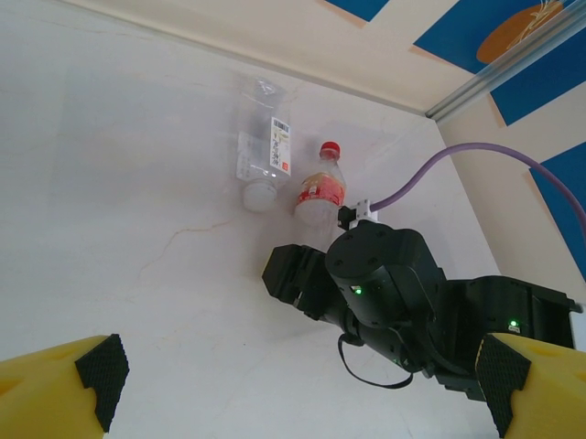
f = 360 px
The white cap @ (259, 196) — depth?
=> Around 43.8 centimeters.
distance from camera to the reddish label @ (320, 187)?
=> It's about 47.4 centimeters away.
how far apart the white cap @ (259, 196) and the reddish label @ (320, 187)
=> Somewhere around 8.6 centimeters.
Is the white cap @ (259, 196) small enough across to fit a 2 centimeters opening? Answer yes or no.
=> no
